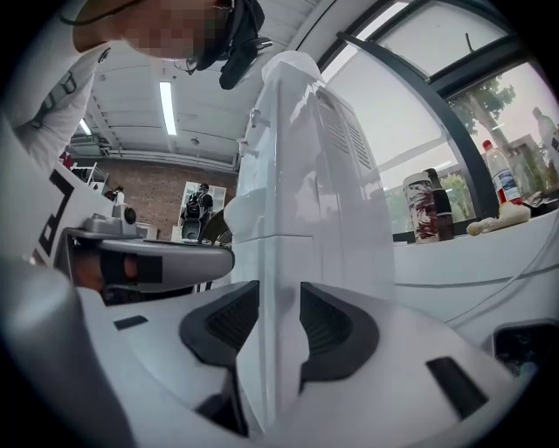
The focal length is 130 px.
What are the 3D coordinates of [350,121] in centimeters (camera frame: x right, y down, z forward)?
(18.3, -24.8, 26.9)

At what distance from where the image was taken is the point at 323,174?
0.527ft

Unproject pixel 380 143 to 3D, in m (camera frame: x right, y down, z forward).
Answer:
(0.589, -0.430, 0.595)

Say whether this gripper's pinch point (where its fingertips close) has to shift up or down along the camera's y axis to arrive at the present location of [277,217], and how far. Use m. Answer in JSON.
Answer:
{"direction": "up", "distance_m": 0.054}

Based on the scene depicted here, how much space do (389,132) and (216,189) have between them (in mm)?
3451

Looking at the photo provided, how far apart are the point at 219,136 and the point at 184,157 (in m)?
1.073

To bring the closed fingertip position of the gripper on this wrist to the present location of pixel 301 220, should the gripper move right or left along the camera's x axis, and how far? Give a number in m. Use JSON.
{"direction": "right", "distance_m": 0.030}

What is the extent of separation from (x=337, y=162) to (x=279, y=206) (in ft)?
0.431

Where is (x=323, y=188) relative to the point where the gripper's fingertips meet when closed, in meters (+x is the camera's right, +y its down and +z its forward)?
(0.062, -0.089, 0.049)

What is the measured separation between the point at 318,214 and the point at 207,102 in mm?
3031

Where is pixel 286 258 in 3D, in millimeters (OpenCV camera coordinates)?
(6, 37, 117)

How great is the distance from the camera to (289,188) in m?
0.131

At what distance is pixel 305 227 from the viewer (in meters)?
0.132

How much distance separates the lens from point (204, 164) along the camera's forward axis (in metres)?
3.106

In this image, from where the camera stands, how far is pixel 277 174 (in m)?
0.129

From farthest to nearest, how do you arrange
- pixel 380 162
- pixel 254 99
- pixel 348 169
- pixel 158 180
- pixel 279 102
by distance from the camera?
pixel 158 180 > pixel 254 99 > pixel 380 162 > pixel 348 169 > pixel 279 102

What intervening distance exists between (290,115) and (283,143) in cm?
6.4

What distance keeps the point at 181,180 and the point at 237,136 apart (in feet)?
6.122

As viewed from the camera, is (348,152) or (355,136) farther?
(355,136)

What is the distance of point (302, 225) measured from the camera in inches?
5.14

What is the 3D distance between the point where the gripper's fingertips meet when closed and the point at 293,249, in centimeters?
3.5

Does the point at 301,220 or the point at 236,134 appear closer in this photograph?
the point at 301,220

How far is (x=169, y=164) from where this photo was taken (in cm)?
284.8

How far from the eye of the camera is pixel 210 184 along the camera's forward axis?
3.304m

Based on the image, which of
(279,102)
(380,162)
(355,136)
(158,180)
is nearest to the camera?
(279,102)

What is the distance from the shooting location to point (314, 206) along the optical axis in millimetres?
143
